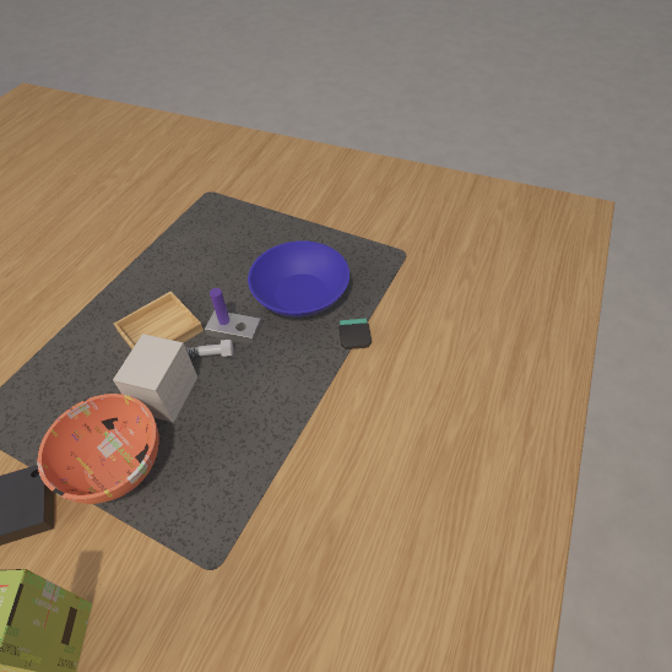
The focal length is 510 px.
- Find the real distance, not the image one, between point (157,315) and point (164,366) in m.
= 0.15
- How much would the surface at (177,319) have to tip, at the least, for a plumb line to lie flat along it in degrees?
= 90
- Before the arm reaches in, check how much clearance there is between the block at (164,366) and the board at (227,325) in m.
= 0.06
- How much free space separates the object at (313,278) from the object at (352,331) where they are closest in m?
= 0.02
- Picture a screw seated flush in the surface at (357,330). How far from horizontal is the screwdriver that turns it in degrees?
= 89
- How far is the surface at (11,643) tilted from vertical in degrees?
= 0
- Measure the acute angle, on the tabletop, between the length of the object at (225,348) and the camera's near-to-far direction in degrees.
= 85
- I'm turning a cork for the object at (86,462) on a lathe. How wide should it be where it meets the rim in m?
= 0.10
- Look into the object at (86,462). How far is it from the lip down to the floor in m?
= 0.04
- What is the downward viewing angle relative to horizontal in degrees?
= 51
